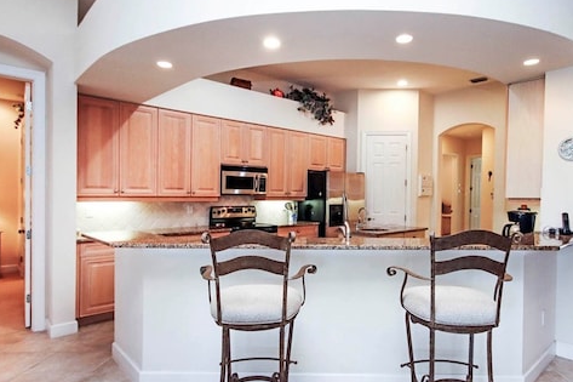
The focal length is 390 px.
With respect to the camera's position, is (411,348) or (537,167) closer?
(411,348)

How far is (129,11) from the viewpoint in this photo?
2962mm

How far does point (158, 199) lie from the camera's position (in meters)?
4.62

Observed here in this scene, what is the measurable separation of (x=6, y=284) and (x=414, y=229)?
19.1 feet

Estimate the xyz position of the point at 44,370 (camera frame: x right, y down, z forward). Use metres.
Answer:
(-1.79, 1.34, 3.04)

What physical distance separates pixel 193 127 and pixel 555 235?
12.9 feet

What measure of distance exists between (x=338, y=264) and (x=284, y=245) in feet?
2.77

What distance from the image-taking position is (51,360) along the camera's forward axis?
3.22m

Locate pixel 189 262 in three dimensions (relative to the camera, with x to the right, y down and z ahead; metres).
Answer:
(-0.64, 0.48, 2.67)

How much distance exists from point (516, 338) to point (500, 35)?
6.72ft

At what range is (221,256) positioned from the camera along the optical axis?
2.61 metres

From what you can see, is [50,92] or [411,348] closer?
[411,348]

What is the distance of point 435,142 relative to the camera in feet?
20.6

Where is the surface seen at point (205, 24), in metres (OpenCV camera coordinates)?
(-0.50, -1.04, 2.59)

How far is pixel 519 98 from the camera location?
348 cm

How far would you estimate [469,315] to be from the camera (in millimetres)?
1800

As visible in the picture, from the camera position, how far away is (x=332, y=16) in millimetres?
2422

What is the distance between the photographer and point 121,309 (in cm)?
308

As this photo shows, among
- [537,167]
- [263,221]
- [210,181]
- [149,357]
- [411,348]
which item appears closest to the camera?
[411,348]

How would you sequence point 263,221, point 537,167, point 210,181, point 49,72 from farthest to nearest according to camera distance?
1. point 263,221
2. point 210,181
3. point 49,72
4. point 537,167

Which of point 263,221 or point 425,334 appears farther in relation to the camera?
point 263,221

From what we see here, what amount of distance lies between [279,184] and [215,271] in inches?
150

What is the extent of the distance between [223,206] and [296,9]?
3.42 m
